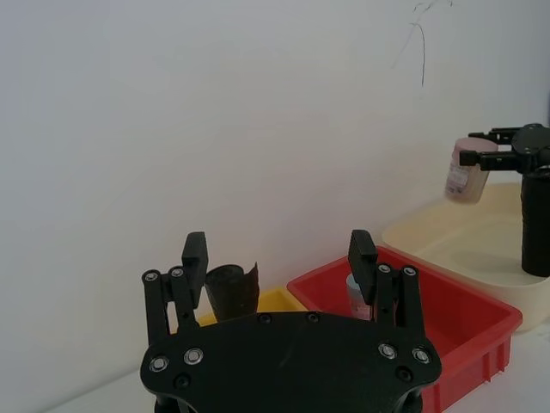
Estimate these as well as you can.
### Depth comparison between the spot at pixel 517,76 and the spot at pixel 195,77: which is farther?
The spot at pixel 517,76

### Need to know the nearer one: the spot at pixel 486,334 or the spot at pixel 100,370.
The spot at pixel 486,334

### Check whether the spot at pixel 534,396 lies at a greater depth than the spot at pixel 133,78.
No

